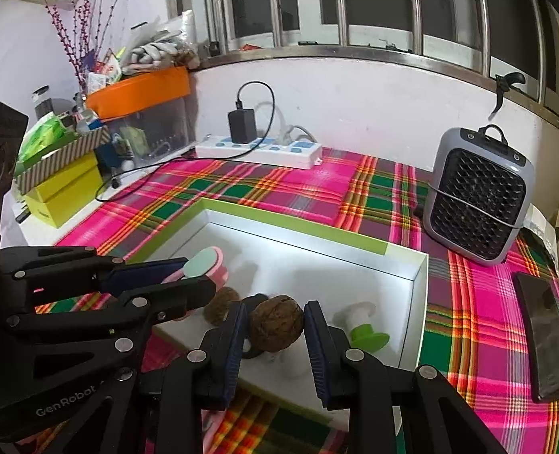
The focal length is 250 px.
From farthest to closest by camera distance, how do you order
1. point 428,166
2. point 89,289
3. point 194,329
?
point 428,166, point 194,329, point 89,289

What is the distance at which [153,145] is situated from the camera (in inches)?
19.32

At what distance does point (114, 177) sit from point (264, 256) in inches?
16.75

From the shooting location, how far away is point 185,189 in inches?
14.39

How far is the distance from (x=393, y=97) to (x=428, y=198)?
24.9 cm

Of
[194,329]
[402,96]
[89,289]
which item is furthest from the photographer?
[402,96]

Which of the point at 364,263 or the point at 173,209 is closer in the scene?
the point at 364,263

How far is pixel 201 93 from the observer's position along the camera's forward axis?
1.735ft

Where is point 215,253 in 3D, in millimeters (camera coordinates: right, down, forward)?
(-37, 15, 139)

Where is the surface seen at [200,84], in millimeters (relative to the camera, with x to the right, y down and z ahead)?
(-190, -357, 513)

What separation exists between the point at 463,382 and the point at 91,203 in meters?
0.592

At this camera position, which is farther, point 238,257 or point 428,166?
point 428,166

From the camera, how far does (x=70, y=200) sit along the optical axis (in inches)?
13.42

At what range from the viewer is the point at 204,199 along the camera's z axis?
0.266 m

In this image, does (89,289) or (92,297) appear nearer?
(89,289)

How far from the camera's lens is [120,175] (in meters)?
0.456

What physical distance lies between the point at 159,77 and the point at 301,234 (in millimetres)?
453

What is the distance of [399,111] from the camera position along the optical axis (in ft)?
1.236

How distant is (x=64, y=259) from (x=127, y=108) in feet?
1.414

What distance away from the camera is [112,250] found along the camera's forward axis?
0.260m

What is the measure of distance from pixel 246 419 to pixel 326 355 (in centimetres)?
9.5

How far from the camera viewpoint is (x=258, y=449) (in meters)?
0.101

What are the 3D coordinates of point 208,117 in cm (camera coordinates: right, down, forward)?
(-17.6, -27.9, 56.2)
